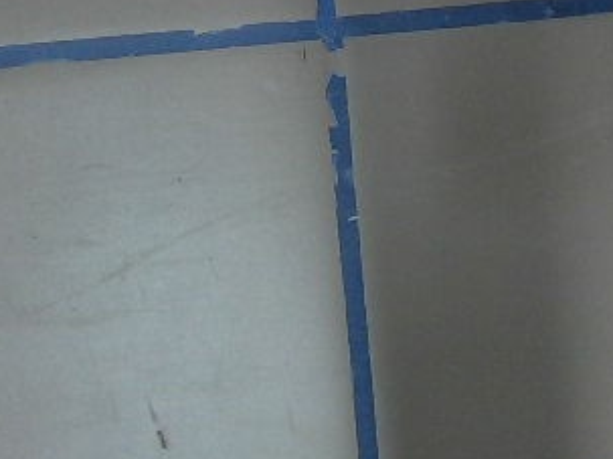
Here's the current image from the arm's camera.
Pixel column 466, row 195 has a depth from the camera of 45 centimeters.
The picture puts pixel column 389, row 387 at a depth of 47 centimeters.
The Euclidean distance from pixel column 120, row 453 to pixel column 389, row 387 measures 14 centimeters.
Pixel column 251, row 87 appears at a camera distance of 45 centimeters.
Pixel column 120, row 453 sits 48 centimeters from the camera.
